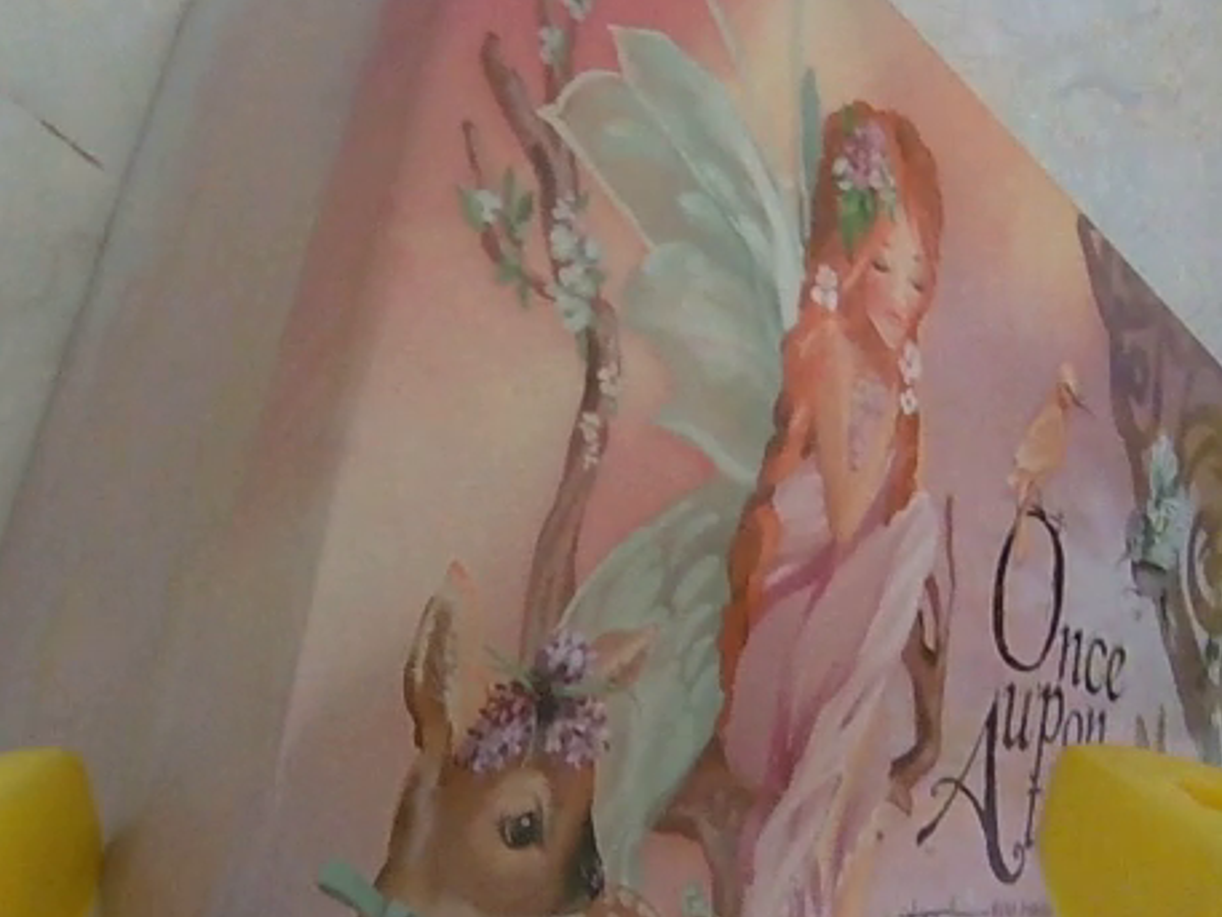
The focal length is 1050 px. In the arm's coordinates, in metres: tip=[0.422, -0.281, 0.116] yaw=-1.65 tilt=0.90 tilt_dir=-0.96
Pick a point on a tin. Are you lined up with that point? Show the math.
Tin: pixel (335, 458)
Where the gripper would land, going straight down: (525, 791)
Offset right in the image ≈ -0.021 m
Offset up in the image ≈ 0.031 m
Image right, in the arm's axes = (cos(yaw), sin(yaw)) = (cos(-1.65), sin(-1.65)) = (-0.079, -0.997)
Image up, in the arm's axes = (-sin(yaw), cos(yaw)) = (0.997, -0.079)
Move = offset right × image right + offset up × image up = -0.021 × (-0.079, -0.997) + 0.031 × (0.997, -0.079) = (0.033, 0.018) m
Target = tip + move = (0.422, -0.281) + (0.033, 0.018) = (0.455, -0.263) m
Length of the move = √(0.033² + 0.018²) = 0.038 m
Lined up (within 0.02 m)? 0.038 ≥ 0.02, so no
